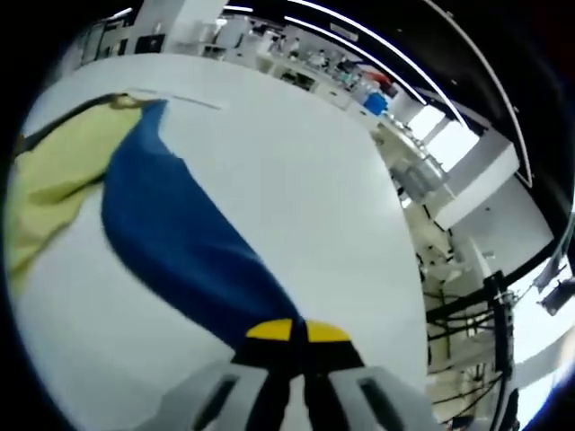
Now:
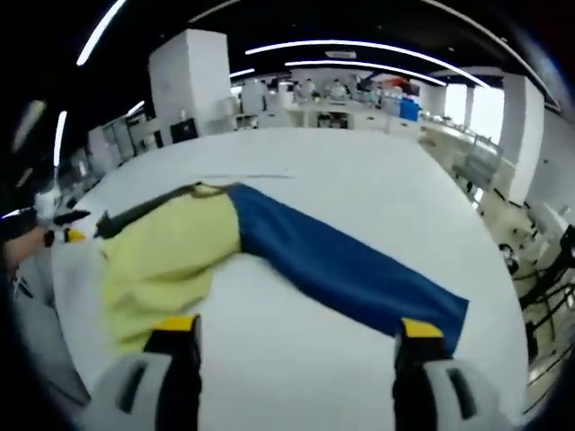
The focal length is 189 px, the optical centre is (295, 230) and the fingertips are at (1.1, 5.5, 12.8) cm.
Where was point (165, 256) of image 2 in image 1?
[57, 169]
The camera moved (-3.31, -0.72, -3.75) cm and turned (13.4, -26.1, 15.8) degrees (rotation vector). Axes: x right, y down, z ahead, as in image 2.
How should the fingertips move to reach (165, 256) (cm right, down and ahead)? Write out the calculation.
In image 1: (57, 169)
Lens distortion: too large to triangulate
Estimated depth ≈ 22.3 cm
Right of the camera ≈ -18.6 cm
Down from the camera ≈ 3.6 cm
From the fingertips = (right, down, depth) − fingertips = (-18.6, 3.6, 22.3) − (1.1, 5.5, 12.8) = (-19.7, -1.9, 9.5) cm
Would the fingertips close on that exact spot? no
